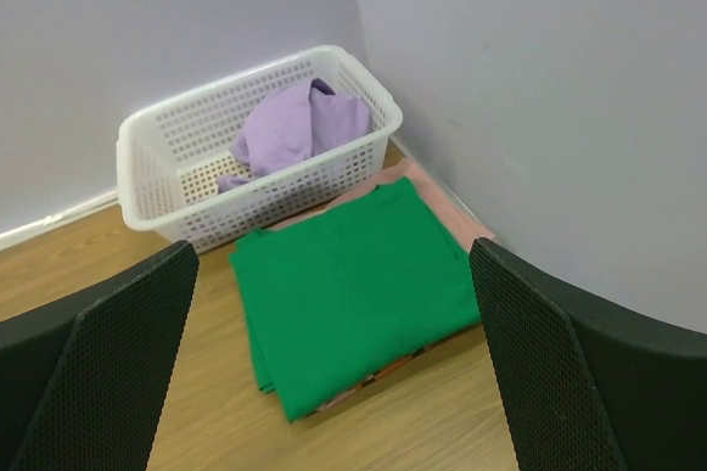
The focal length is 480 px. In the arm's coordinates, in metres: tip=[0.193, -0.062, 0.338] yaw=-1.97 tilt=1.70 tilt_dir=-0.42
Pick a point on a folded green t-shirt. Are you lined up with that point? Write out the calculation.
Folded green t-shirt: pixel (352, 295)
Spot straight below the gripper: below the image
Offset right in the image ≈ -0.042 m
Offset up in the image ≈ 0.190 m
Image right, in the arm's axes = (cos(yaw), sin(yaw)) = (cos(-1.97), sin(-1.97)) = (-0.389, -0.921)
Image up, in the arm's axes = (-sin(yaw), cos(yaw)) = (0.921, -0.389)
Move = offset right * image right + offset up * image up = -0.042 * (-0.389, -0.921) + 0.190 * (0.921, -0.389) = (0.191, -0.035) m
Target = tip + move = (0.193, -0.062) + (0.191, -0.035) = (0.384, -0.097) m
Distance to move = sqrt(0.191^2 + (-0.035)^2) = 0.194 m
Lined up (within 0.02 m)? 0.194 >= 0.02, so no
